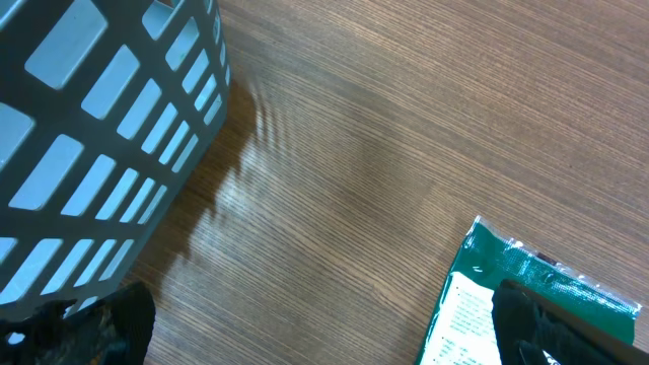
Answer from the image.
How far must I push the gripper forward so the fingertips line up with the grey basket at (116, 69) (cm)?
Roughly 5.2 centimetres.
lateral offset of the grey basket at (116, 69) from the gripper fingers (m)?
That's 0.075 metres to the left.
